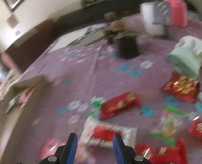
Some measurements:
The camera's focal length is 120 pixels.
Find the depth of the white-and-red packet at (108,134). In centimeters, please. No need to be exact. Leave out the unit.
15

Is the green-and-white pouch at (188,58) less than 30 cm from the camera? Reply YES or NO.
YES.

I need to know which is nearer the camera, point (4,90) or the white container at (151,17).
white container at (151,17)

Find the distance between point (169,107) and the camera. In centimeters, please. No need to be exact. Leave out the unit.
16

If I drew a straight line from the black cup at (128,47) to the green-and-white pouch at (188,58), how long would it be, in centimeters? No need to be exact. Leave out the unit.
14

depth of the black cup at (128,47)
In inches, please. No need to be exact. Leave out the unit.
10

